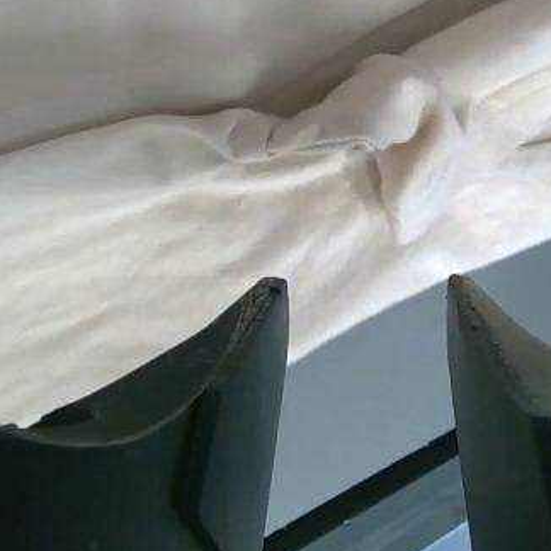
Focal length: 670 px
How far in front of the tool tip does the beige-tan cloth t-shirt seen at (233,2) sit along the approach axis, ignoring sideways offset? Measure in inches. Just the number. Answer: 1.9
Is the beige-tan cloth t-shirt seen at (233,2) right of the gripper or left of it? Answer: left
